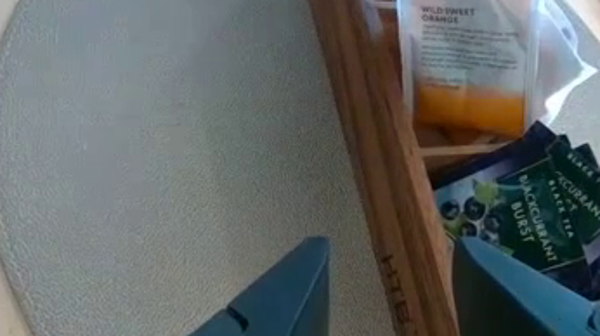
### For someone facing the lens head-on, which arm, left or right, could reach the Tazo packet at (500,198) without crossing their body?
left

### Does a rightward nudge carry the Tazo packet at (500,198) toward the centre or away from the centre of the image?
away from the centre

